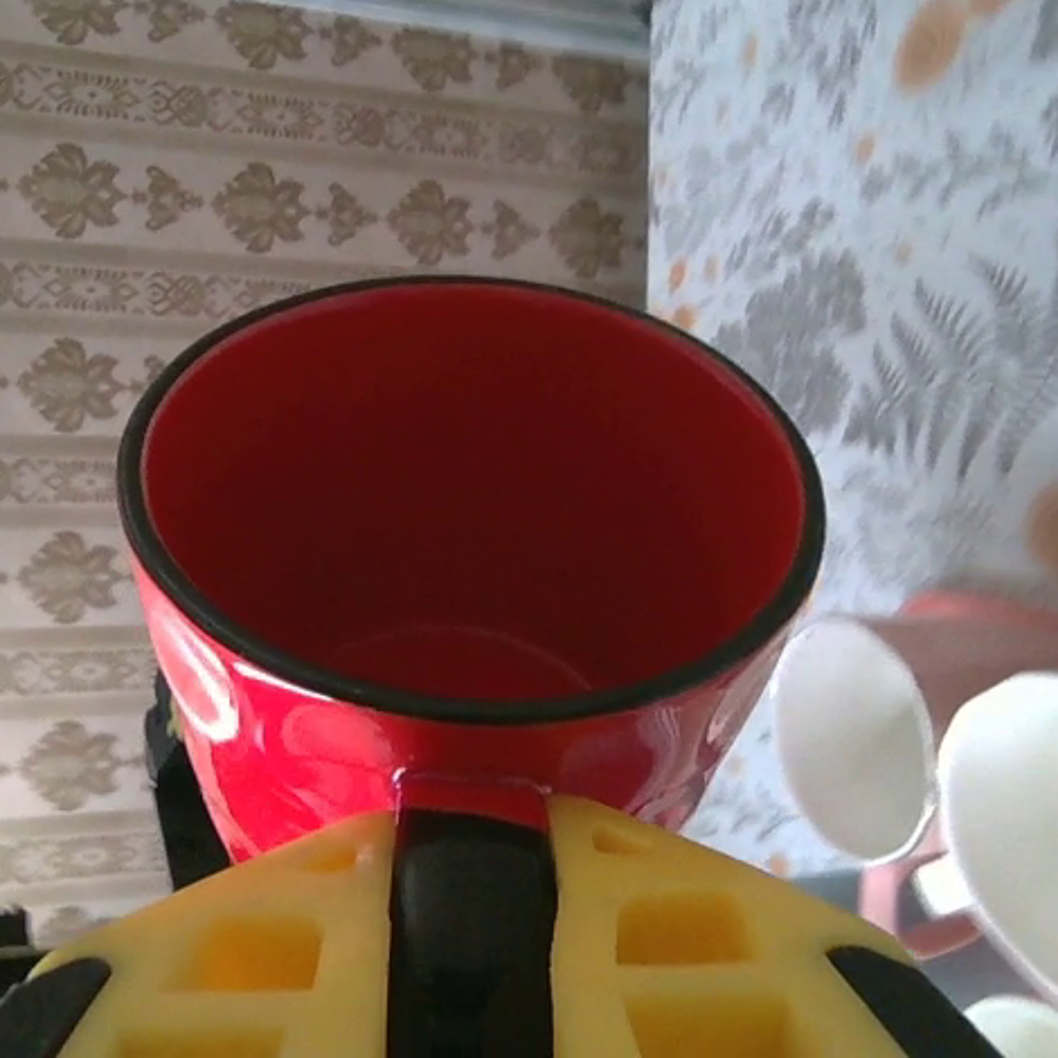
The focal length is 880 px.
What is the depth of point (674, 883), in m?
0.073
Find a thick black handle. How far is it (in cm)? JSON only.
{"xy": [473, 879], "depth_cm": 7.6}
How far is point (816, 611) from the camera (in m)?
0.488
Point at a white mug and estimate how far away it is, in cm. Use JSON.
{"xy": [1054, 764], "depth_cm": 25.4}
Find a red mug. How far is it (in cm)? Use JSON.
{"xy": [473, 534], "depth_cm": 16.7}
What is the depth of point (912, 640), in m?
0.281
